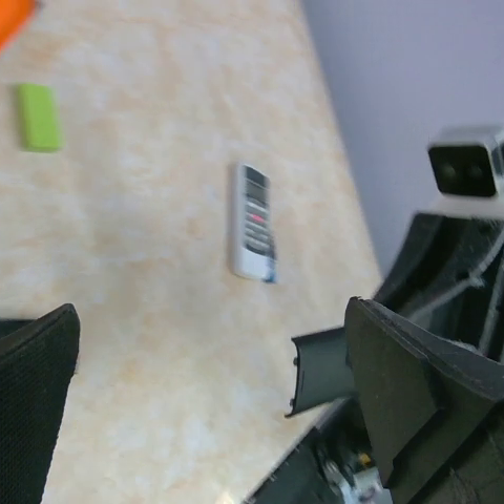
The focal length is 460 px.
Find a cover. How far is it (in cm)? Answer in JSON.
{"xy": [317, 369], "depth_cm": 21.2}
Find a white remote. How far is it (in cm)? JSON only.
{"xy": [252, 222], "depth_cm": 51.6}
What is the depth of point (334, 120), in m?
0.779
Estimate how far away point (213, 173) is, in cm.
51.0
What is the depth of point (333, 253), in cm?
68.4
